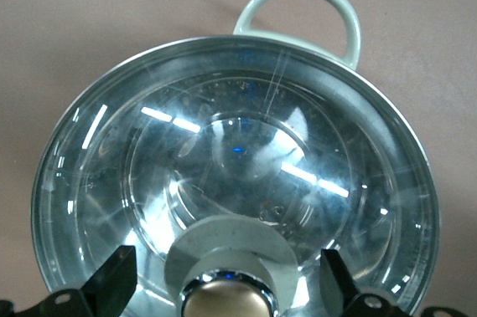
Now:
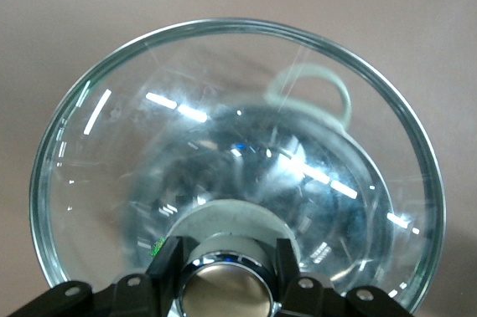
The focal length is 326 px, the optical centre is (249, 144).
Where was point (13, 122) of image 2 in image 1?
out of view
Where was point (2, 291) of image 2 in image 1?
out of view
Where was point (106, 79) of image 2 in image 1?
moved
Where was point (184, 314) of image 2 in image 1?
moved
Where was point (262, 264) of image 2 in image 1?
moved
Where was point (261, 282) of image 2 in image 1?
moved
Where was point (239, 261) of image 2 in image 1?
moved
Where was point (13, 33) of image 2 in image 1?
out of view
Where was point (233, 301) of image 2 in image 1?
moved
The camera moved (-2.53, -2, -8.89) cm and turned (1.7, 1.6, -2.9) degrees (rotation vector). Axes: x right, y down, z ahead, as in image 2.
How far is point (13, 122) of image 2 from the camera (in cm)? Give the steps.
In image 1: out of view, so can't triangulate
Depth by eye ≈ 39.2 cm
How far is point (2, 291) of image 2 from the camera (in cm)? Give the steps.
In image 1: out of view, so can't triangulate
Depth by eye ≈ 43.7 cm
